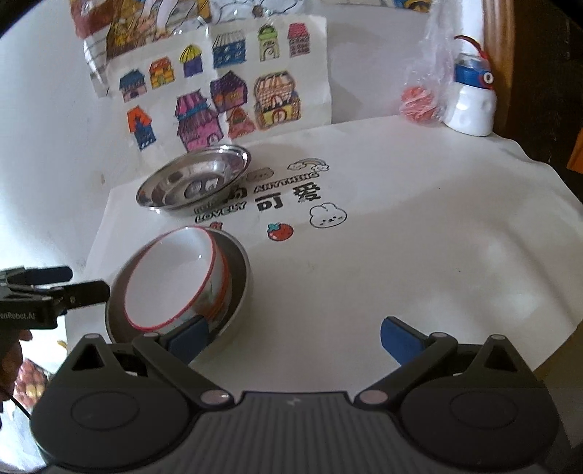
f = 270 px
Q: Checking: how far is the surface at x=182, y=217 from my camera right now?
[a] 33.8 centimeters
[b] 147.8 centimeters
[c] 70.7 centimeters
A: a
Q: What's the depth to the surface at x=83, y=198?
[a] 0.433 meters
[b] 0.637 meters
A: a
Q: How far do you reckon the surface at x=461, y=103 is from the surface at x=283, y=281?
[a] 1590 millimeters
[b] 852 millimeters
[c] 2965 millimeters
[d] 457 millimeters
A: d
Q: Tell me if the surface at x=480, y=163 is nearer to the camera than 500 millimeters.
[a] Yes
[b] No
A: a
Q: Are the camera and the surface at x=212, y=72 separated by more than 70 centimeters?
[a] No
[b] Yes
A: a
